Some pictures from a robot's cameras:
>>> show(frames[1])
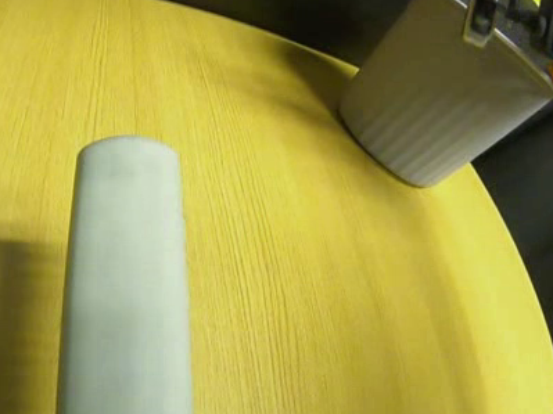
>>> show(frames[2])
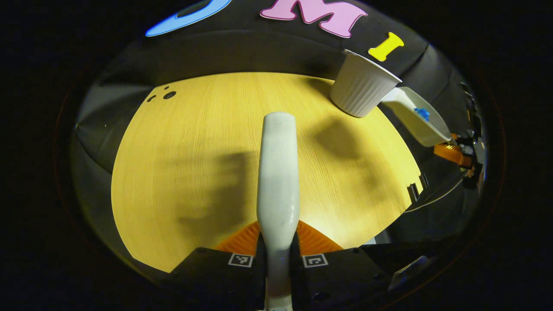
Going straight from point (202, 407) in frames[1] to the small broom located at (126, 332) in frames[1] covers 16.8 centimeters.
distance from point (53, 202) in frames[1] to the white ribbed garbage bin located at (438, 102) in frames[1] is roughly 40.8 centimeters
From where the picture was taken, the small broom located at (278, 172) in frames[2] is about 11.5 centimeters away.
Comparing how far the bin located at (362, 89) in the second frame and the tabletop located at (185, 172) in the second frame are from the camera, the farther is the bin.
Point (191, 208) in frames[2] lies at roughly 20.7 centimeters from the camera.
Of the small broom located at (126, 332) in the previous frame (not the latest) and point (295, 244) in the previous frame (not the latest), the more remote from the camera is point (295, 244) in the previous frame (not the latest).
